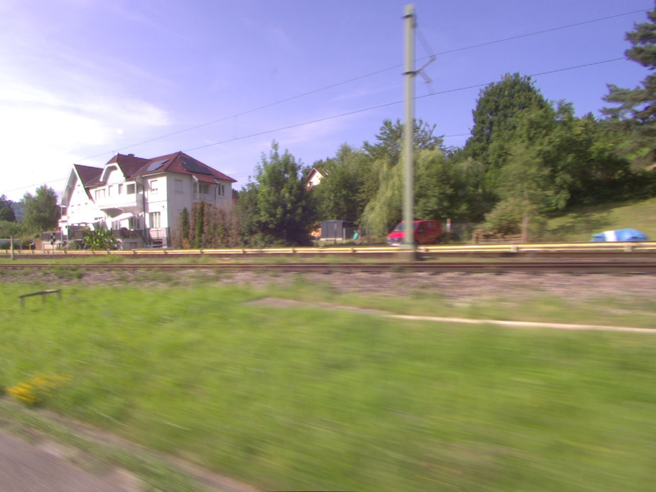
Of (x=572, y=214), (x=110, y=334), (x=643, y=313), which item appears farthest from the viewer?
(x=572, y=214)

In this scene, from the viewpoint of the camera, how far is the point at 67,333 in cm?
581

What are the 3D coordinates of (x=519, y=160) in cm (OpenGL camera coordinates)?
(1341, 576, -2898)

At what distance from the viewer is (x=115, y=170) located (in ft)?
161

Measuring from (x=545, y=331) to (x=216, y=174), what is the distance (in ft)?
164

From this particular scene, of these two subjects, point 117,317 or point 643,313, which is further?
point 117,317

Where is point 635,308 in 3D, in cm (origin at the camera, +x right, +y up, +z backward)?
(454, -89, -615)

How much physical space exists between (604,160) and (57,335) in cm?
4194

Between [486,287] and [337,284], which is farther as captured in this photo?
[337,284]

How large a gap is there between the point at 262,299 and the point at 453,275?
414 cm

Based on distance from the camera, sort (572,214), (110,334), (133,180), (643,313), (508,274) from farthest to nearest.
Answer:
(133,180)
(572,214)
(508,274)
(643,313)
(110,334)

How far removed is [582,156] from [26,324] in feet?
140

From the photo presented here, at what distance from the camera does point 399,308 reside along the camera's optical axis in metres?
6.88

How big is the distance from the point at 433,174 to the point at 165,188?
29749 millimetres

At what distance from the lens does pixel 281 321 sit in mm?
5741

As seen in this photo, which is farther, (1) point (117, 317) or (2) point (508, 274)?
(2) point (508, 274)

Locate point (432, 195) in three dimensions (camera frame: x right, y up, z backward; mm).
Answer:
(8076, 3759, -31604)

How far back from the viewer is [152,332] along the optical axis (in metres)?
5.83

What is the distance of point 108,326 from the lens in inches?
240

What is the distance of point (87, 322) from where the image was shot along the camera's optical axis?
659cm

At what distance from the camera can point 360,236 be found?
126 feet

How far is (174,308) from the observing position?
677 centimetres

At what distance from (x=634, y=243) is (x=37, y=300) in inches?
797
